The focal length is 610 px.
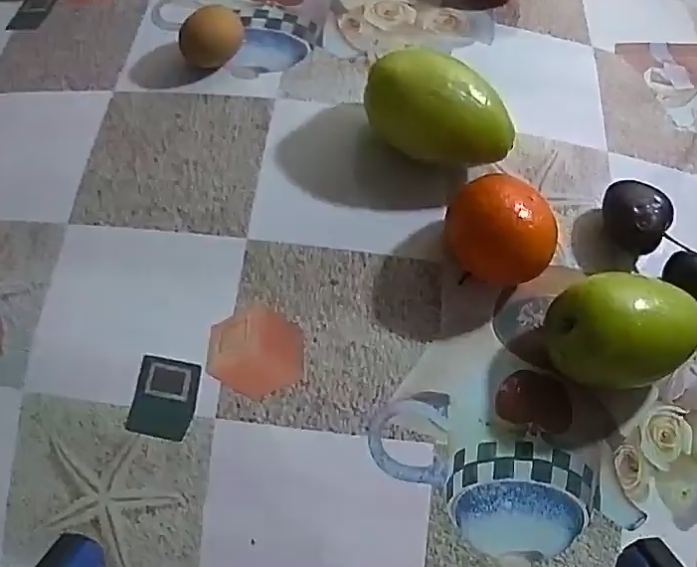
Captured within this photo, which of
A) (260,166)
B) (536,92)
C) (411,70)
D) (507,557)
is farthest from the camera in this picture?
(536,92)

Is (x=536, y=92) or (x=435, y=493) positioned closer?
(x=435, y=493)

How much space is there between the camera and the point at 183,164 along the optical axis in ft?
0.701

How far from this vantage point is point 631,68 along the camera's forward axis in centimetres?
24.9

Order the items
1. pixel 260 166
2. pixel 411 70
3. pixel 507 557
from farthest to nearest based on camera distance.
pixel 260 166 > pixel 411 70 > pixel 507 557

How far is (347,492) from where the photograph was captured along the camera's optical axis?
172mm

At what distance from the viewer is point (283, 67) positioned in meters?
0.234

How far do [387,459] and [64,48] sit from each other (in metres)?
0.217

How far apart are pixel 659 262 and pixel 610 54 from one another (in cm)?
10.6

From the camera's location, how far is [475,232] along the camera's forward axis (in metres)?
0.181

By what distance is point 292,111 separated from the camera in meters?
0.225

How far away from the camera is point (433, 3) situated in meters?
0.254

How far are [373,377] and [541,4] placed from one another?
197 mm

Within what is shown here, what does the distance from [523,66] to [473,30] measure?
0.027m

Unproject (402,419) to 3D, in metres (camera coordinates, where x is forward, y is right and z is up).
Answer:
(0.181, 0.016, -0.041)

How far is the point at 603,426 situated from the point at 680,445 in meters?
0.033

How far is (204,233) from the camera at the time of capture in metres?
0.203

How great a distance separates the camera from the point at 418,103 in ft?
0.629

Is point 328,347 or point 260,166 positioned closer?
point 328,347

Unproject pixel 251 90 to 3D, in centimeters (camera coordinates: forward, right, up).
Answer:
(22.8, -3.8, 7.6)

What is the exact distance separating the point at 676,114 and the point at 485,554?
8.11 inches

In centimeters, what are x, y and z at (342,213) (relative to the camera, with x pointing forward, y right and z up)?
(20.9, -0.2, 2.4)

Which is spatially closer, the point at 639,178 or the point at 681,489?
the point at 681,489
